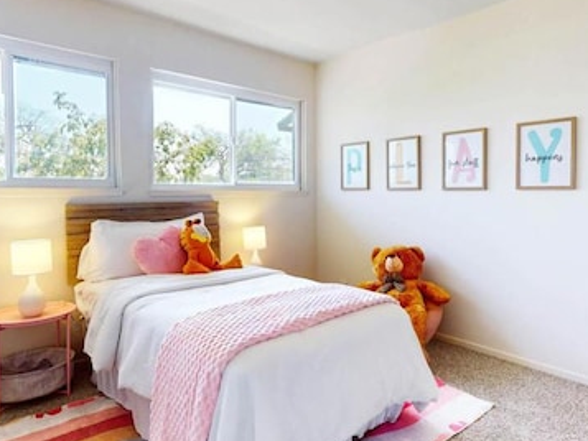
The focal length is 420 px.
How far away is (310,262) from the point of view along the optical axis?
13.9 ft

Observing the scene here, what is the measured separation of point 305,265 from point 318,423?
257 centimetres

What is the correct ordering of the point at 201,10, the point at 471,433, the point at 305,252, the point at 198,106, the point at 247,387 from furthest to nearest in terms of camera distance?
1. the point at 305,252
2. the point at 198,106
3. the point at 201,10
4. the point at 471,433
5. the point at 247,387

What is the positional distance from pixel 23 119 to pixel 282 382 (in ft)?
7.79

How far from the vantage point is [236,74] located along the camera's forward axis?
142 inches

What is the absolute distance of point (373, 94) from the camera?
3.64m

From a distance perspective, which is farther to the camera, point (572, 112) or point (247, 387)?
point (572, 112)

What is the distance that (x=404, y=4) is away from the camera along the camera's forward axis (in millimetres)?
2764

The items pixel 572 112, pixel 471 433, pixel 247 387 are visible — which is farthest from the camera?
pixel 572 112

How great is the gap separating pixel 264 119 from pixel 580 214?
8.91 ft

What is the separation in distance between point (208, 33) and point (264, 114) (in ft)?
2.90

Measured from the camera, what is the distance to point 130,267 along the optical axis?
2761 mm

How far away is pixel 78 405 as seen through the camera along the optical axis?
95.9 inches

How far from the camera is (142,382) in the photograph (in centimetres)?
196

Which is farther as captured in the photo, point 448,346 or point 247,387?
point 448,346

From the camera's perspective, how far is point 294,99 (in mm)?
4052

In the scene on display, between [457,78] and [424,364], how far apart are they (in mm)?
2088

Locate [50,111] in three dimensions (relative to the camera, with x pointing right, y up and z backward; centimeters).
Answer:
(-159, 73, -283)

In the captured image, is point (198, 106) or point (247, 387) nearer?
point (247, 387)

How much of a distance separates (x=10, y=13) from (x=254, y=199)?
2.13 m

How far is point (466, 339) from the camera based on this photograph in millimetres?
3104

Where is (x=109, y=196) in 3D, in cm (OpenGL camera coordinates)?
(-129, 18, -304)

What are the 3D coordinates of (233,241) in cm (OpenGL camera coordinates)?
(-52, -17, -372)
